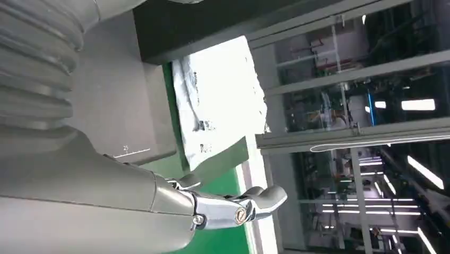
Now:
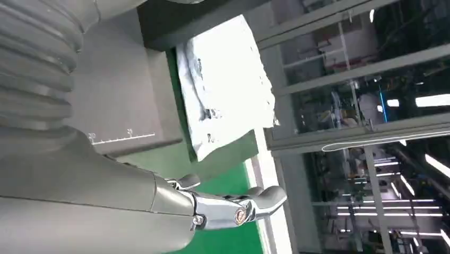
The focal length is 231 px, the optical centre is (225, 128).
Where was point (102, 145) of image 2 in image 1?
hidden
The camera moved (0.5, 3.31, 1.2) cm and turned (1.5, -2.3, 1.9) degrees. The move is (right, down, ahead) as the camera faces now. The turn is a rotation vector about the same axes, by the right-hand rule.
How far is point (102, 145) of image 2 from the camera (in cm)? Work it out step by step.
Same point in image 1: hidden, so can't triangulate
Depth by eye ≈ 25.7 cm
